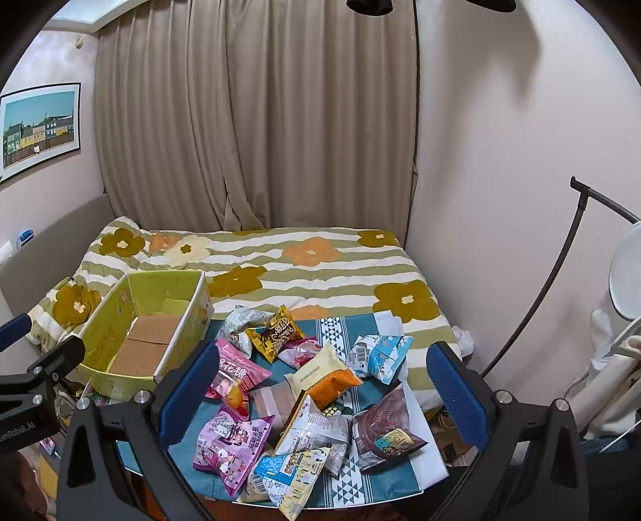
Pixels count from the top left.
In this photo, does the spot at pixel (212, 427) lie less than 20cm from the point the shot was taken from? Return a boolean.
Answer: False
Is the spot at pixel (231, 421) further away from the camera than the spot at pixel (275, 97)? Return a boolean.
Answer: False
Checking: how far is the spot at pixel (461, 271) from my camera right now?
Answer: Approximately 93.0cm
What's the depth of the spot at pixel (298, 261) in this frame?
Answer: Approximately 115.7cm
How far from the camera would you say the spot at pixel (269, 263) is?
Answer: Approximately 112.4cm
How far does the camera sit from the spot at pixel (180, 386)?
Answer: Approximately 7.7cm
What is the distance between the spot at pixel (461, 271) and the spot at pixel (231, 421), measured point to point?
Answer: Approximately 99.5cm
